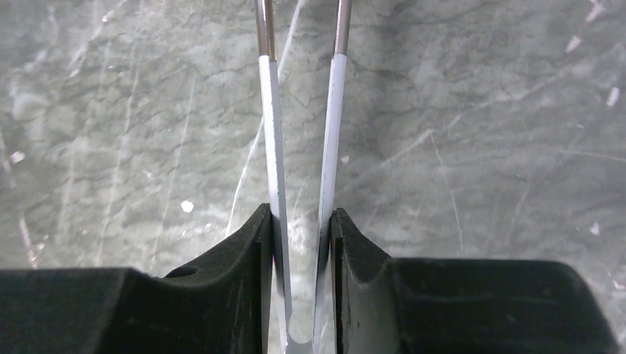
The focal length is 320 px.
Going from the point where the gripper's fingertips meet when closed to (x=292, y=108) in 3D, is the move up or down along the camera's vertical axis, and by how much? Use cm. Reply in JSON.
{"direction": "up", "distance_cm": 5.4}

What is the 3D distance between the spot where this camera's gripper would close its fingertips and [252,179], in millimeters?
48

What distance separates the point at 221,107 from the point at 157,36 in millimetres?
49

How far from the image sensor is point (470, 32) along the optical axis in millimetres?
150

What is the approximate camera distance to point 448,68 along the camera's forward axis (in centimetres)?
15.5

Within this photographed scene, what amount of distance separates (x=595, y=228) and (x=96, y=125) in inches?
11.02

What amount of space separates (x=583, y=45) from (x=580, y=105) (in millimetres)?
27

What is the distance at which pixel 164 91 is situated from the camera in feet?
0.574

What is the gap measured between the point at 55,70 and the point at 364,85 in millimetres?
174

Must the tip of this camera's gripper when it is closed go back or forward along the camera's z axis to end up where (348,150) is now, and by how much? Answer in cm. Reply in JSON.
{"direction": "forward", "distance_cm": 2.1}

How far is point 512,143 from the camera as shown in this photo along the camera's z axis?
15.9 centimetres

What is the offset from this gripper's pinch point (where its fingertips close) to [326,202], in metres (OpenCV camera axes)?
(0.010, -0.006, 0.008)

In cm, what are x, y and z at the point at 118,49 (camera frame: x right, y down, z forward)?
(-10.9, -6.8, 17.3)

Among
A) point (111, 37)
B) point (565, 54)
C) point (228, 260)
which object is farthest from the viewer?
point (111, 37)

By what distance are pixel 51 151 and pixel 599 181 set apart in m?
0.306

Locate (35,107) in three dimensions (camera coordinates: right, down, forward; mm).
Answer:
(-167, -40, 187)

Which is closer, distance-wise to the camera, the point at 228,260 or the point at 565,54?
the point at 228,260

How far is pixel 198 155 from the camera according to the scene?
7.14 inches

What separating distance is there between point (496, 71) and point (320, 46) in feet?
0.283

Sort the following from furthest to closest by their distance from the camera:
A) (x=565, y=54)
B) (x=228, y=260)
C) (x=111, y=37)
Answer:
(x=111, y=37) > (x=565, y=54) > (x=228, y=260)

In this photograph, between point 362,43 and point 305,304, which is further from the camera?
point 305,304

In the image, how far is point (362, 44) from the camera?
15.7cm

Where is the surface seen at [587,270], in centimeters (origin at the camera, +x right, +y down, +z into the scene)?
(14.4, 5.1, 17.0)

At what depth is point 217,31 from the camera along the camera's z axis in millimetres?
164

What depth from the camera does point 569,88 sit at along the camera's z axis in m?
0.150

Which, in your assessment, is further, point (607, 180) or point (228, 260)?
point (607, 180)

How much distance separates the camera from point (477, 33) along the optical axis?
150 mm
